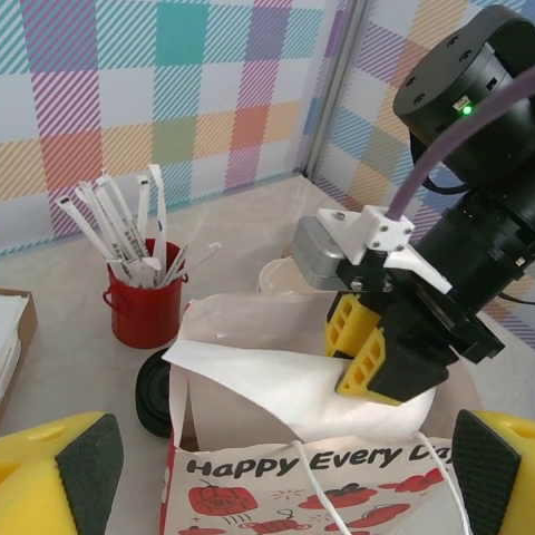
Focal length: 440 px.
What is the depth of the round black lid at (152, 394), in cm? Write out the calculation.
Real span ≈ 8.5 cm
Edges: (152, 355), (153, 434)
Span in the image = √((153 − 152)² + (434 − 355)²) = 79 px
Distance = focal length × real span ÷ span in the image = 440 × 8.5 ÷ 79 = 47.3 cm
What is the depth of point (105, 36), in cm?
57.9
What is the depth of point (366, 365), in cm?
26.9
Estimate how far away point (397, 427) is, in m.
0.297
